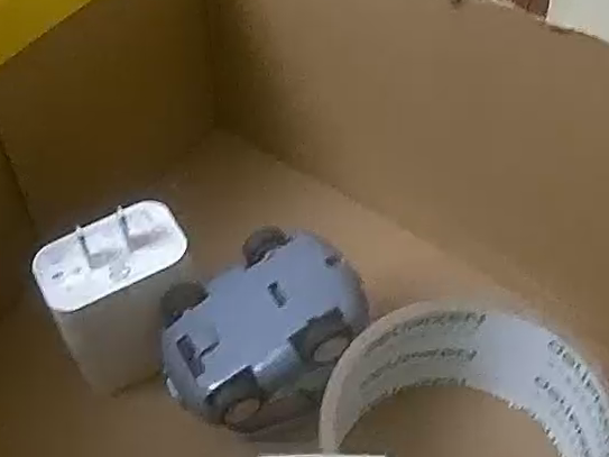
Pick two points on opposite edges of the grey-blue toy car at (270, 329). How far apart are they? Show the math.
Real span ≈ 6.3 cm
Endpoints: (171, 394), (355, 274)
Span in pixels = sqrt((355 - 171)^2 + (394 - 274)^2) = 220 px
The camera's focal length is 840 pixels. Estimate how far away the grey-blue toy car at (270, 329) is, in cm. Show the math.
Depth = focal length * real span / span in pixels = 840 * 6.3 / 220 = 24.1 cm
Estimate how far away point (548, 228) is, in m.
0.256
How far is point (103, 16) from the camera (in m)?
0.245
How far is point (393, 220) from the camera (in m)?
0.307
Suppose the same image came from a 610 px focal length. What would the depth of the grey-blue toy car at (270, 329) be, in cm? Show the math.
Depth = focal length * real span / span in pixels = 610 * 6.3 / 220 = 17.5 cm
